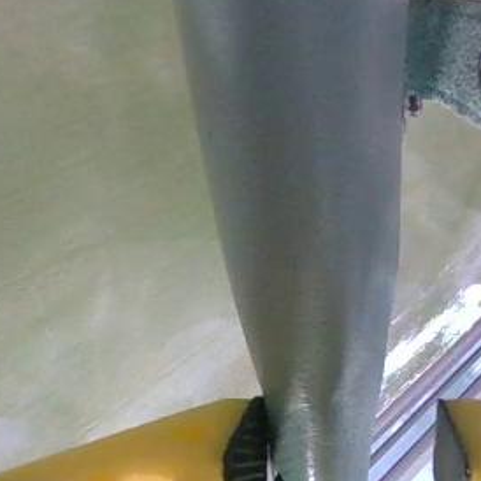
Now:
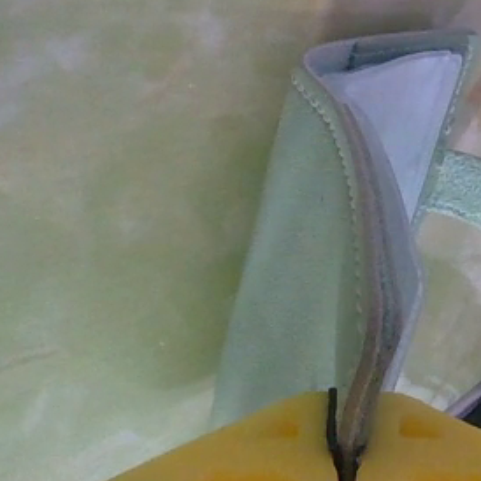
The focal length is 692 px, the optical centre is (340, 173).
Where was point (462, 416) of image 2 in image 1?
out of view
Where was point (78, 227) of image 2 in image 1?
[99, 80]
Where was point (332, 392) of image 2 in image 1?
on the gripper
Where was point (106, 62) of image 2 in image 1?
out of view
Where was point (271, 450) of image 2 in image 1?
on the gripper
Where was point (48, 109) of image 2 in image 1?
out of view
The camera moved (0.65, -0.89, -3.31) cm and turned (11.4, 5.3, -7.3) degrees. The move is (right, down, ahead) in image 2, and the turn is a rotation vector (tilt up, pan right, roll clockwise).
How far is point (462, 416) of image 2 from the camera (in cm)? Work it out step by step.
Match in image 1: out of view, so can't triangulate
Estimated depth ~ 37.4 cm
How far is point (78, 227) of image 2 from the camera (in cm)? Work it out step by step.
Match in image 1: (99, 80)
Lens distortion: small
Without the rotation = (99, 80) rotated by (-11.4, -5.3, 7.3) degrees = (33, 182)
Shift in x = 33 - 78 = -45 px
Pixels from centre = 33 - 340 = -307 px
Depth = (focal length * move right - pixels from centre * move ahead) / shift = (692 * 0.65 - (-307) * (-3.31)) / (-45) = (449.8 - 1016.17) / (-45) = -566.37 / (-45) = 12.6 cm
